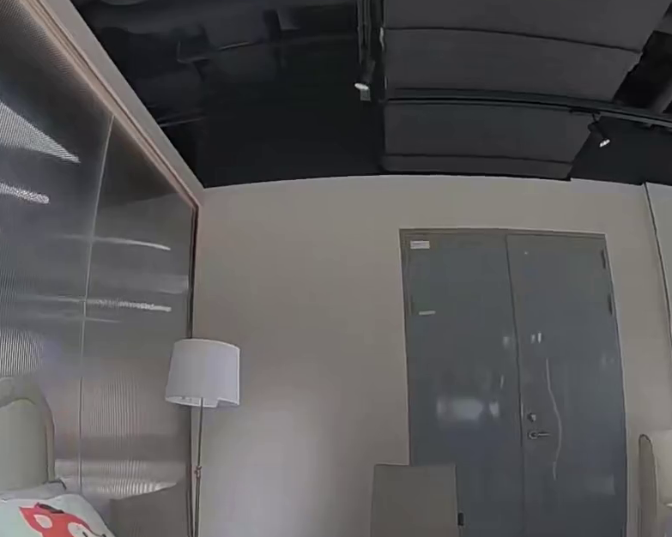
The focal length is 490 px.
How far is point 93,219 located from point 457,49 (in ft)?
6.23

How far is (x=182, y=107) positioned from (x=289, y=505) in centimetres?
322.1

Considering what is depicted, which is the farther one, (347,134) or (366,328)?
(347,134)

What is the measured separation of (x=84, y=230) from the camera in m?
2.00

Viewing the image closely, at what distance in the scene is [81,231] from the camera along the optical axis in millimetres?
1977

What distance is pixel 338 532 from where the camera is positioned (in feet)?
8.51

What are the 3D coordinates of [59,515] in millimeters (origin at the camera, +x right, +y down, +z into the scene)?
(-673, 542, 933)

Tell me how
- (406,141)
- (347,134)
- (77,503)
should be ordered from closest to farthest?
(77,503) → (406,141) → (347,134)

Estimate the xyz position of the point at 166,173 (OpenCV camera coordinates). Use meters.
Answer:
(-1.047, -0.639, 2.993)

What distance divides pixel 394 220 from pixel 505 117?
1013 millimetres

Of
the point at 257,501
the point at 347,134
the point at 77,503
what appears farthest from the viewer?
the point at 347,134

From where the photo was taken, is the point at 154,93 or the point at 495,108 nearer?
the point at 495,108

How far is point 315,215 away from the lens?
3395mm

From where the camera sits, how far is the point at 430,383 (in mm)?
2921

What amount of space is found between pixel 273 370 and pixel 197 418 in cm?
58.2

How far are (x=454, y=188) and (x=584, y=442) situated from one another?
6.303ft

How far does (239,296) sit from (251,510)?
139.2cm

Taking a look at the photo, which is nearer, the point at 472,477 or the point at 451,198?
the point at 472,477

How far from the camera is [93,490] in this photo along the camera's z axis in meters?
1.72

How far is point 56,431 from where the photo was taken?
5.148 ft

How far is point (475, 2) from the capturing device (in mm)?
2014

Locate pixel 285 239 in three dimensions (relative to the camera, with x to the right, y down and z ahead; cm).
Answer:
(-34.1, -20.2, 334.7)

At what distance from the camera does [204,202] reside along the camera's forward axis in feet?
11.60
